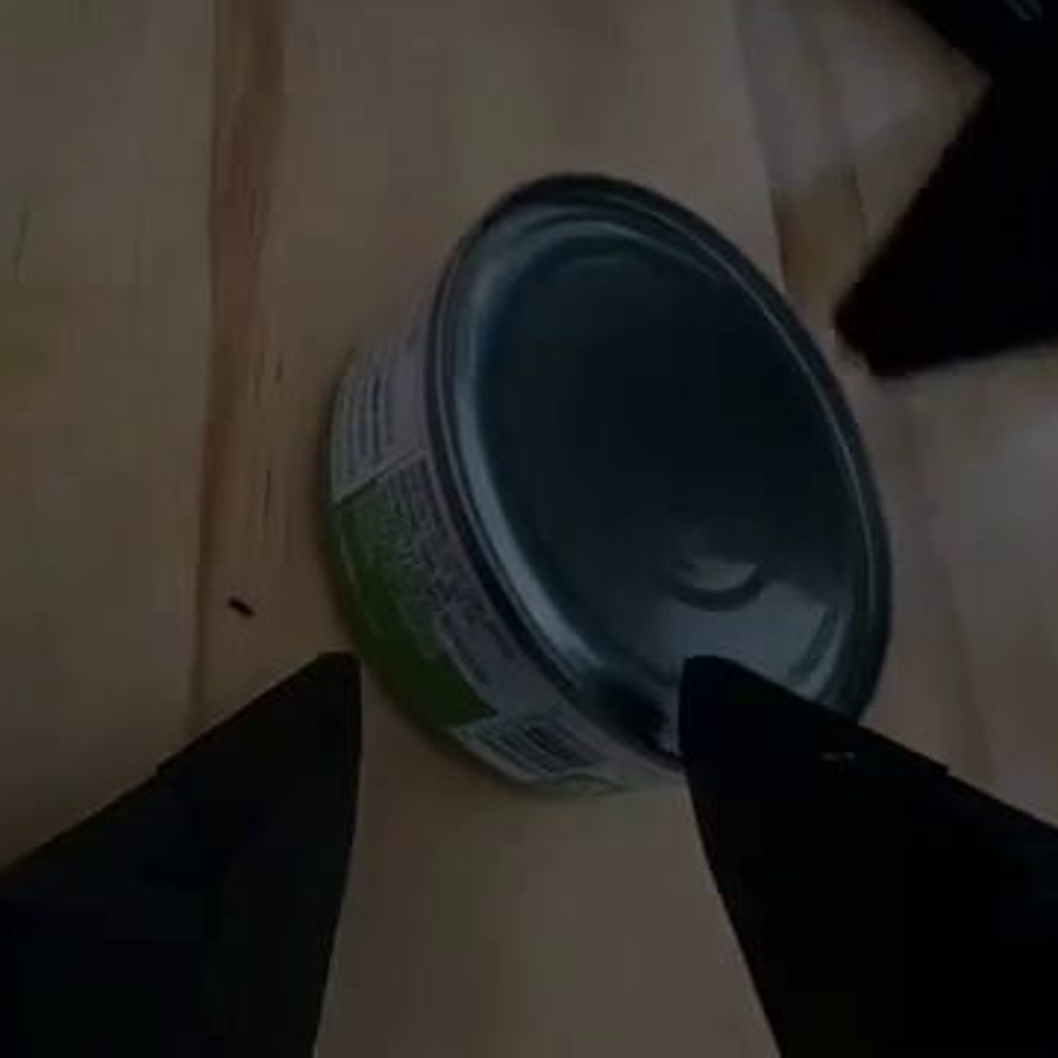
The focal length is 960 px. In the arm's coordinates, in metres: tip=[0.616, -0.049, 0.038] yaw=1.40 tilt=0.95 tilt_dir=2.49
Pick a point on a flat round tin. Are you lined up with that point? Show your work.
Flat round tin: at (627, 486)
Spot straight below the gripper: (529, 703)
Offset right in the picture ≈ 0.010 m
Offset up in the picture ≈ 0.027 m
Picture right, in the arm's axes = (cos(yaw), sin(yaw)) = (cos(1.40), sin(1.40)) = (0.170, 0.985)
Picture up, in the arm's axes = (-sin(yaw), cos(yaw)) = (-0.985, 0.170)
Move = offset right * picture right + offset up * picture up = 0.010 * (0.170, 0.985) + 0.027 * (-0.985, 0.170) = (-0.025, 0.014) m
Target = tip + move = (0.616, -0.049) + (-0.025, 0.014) = (0.591, -0.035) m
Distance to move = sqrt((-0.025)^2 + 0.014^2) = 0.029 m
Lined up (within 0.02 m)? 0.029 >= 0.02, so no
